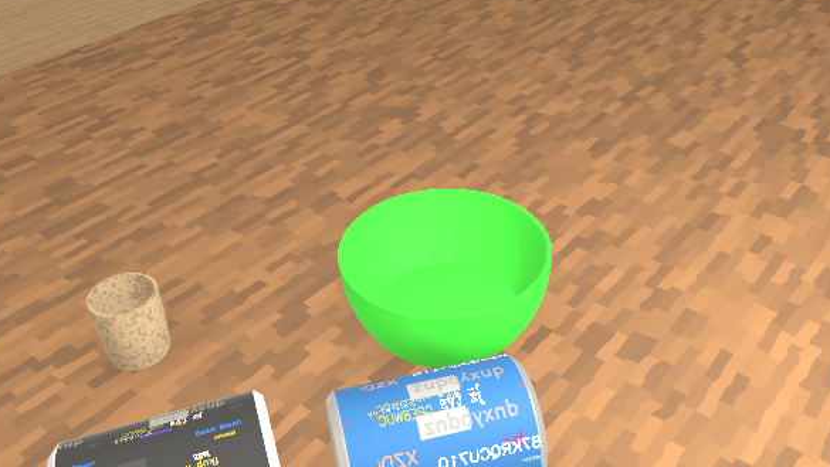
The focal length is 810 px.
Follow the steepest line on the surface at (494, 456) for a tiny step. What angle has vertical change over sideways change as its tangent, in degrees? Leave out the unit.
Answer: 65
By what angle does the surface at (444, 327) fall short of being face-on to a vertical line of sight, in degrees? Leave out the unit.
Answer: 88
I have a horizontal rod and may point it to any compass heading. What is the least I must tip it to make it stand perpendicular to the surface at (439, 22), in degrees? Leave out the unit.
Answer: 90
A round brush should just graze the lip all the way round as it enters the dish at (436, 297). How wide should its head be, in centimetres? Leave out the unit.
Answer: 14
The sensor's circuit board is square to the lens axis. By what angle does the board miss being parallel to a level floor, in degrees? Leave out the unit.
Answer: 54
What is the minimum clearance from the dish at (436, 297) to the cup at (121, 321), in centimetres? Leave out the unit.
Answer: 12
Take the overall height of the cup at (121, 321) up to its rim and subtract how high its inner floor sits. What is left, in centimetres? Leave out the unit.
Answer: 5
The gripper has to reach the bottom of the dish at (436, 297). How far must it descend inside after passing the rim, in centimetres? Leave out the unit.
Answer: 6
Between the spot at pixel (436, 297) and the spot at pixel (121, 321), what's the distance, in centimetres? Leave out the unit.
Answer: 22
